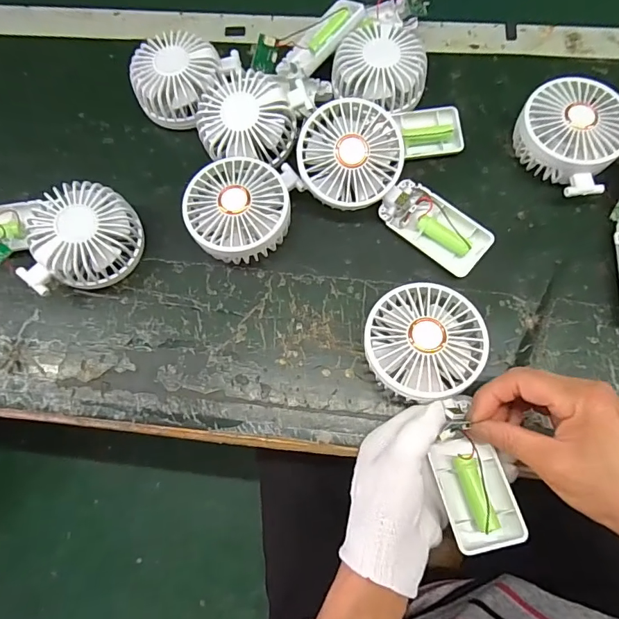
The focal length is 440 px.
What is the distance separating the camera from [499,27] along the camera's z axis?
461mm

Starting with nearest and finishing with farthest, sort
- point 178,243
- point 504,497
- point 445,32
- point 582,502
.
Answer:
1. point 582,502
2. point 504,497
3. point 178,243
4. point 445,32

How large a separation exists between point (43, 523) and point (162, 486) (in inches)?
11.95

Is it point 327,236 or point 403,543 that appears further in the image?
point 327,236

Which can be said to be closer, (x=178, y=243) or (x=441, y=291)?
(x=441, y=291)

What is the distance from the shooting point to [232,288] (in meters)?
0.386

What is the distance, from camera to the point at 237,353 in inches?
14.50

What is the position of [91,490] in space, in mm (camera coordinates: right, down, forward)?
(-532, 444, 1076)

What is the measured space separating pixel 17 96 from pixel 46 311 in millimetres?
256

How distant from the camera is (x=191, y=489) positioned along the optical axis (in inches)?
41.48

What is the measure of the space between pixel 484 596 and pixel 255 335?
281mm

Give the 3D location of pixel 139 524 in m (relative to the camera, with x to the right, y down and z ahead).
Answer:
(-0.412, 0.520, 1.065)

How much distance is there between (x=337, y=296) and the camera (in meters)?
0.379

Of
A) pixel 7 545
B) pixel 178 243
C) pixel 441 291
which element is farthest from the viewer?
pixel 7 545

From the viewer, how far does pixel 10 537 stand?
1079 millimetres

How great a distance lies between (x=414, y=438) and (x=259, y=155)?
0.875 ft

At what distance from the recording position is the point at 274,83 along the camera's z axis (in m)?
0.393

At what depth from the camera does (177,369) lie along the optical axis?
36.7cm

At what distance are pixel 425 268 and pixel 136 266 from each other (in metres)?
0.256

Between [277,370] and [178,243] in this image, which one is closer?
[277,370]

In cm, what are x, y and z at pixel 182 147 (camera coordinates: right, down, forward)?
(-12.6, -16.1, 43.6)

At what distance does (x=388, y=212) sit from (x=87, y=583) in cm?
120.1

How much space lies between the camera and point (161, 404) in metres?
0.360
